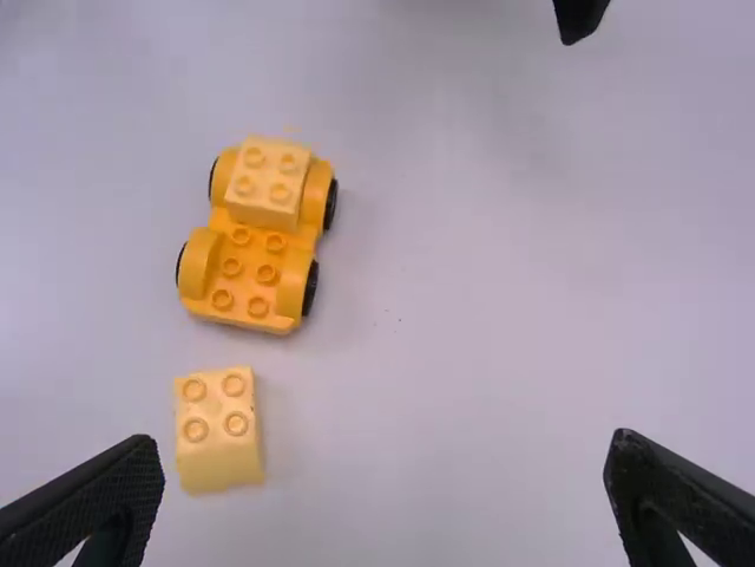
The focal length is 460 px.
- Left or right of the claw is the pale yellow square-topped plastic block near x=218, y=451? Answer in a sentence.
- Compared with the jaws, the pale yellow square-topped plastic block near x=218, y=451 is off to the left.
- Please estimate how far the pale yellow square-topped plastic block near x=218, y=451 lies ahead of the gripper tips along its pointing axis. Roughly is fine. Answer in a sentence.
- The forward distance from the fingertips along the gripper's axis to the pale yellow square-topped plastic block near x=218, y=451 is 0.07m.
